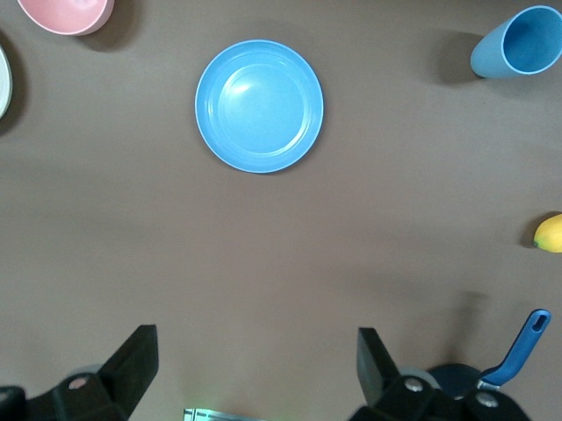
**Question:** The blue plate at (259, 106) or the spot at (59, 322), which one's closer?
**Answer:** The blue plate at (259, 106)

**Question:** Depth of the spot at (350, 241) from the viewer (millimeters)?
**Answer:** Approximately 591 millimeters

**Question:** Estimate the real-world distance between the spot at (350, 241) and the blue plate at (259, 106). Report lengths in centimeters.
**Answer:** Approximately 27.4 centimeters

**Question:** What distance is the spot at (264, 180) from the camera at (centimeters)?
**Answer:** Approximately 57.2 centimeters

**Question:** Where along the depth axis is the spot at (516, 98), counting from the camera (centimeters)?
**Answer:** Approximately 53.0 centimeters

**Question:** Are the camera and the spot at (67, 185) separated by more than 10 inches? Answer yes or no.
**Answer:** Yes

